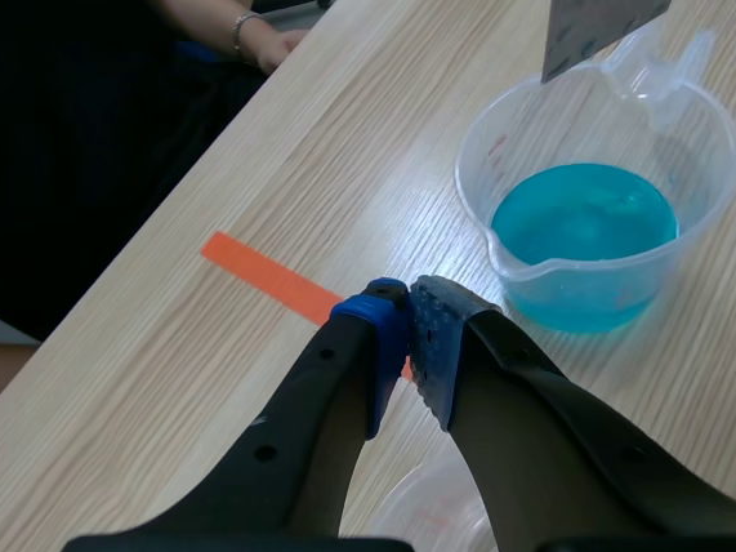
From the viewpoint of this shot, is the point at [222, 210] under 5.8 in away? No.
From the viewpoint of this shot, is the point at [184, 401] under 6 in away? No.
From the viewpoint of this shot, is the point at [500, 192] under 5 in away? No.
From the viewpoint of this shot, is the point at [647, 272] under 4.7 in away? No.
From the viewpoint of this shot, is the point at [463, 4] under 7.4 in away? No.
From the viewpoint of this shot, is the point at [377, 493] under 6 in away? No.
So how far away from us is the point at [138, 415] in this picture? 11.4 in.
